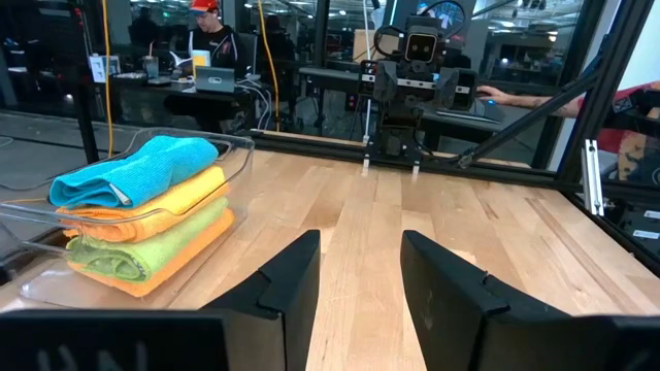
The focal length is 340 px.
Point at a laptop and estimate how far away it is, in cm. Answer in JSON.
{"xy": [217, 80], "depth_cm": 217.7}
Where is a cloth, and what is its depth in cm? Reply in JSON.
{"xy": [120, 183], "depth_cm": 28.4}
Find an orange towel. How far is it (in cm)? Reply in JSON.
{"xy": [138, 290], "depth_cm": 30.8}
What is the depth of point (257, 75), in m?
2.671
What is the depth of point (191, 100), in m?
2.344
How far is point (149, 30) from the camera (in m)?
2.740
